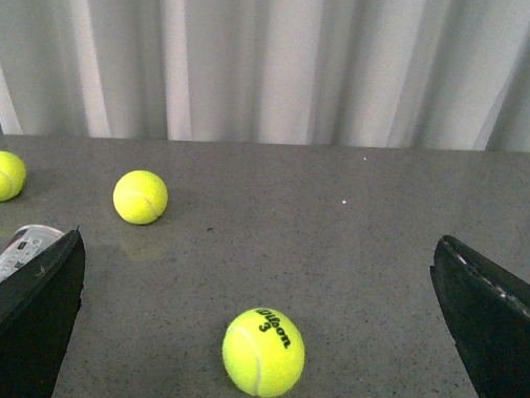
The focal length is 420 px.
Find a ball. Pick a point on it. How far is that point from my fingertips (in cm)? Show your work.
Where the fingertips would meet: pixel (250, 245), depth ≈ 10.0 cm
Ball: pixel (262, 346), depth ≈ 32.0 cm
Forward = object depth - fingertip depth = 32.0 - 10.0 = 22.0 cm
Right of the fingertips ≈ 2.7 cm
Down from the fingertips ≈ 12.7 cm
Distance = sqrt(forward^2 + right^2 + down^2) = sqrt(22.0^2 + 2.7^2 + 12.7^2) = 25.5 cm
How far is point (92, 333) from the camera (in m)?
0.40
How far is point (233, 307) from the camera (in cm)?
42.5
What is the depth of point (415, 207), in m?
0.58
